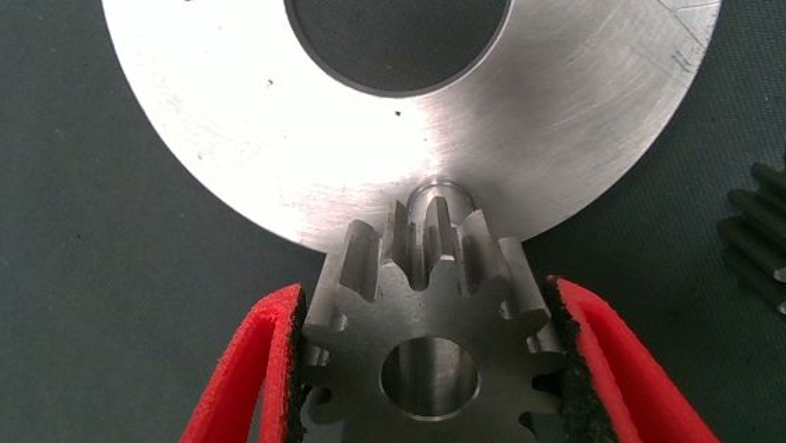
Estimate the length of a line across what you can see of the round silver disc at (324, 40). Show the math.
Actual size: about 13.3 cm
Edges: (113, 40), (708, 40)
Apparent size = 708 - 113 = 595 px
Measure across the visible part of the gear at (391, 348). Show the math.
Actual size: about 3.8 cm
Edges: (305, 369), (548, 310)
Apparent size = sqrt((548 - 305)^2 + (369 - 310)^2) = 250 px
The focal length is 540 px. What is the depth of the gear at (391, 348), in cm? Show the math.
Distance = focal length * actual size / apparent size = 540 * 3.8 / 250 = 8.2 cm
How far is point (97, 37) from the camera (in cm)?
13.2
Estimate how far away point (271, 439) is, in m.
0.064
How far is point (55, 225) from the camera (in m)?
0.150
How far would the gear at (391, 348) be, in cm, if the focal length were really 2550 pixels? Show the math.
Distance = focal length * actual size / apparent size = 2550 * 3.8 / 250 = 38.8 cm
